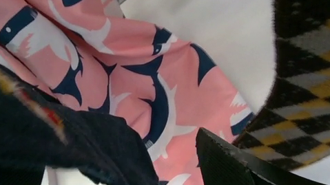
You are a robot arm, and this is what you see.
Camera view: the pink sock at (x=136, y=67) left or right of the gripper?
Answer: right
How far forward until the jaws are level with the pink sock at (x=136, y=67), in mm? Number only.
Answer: 187
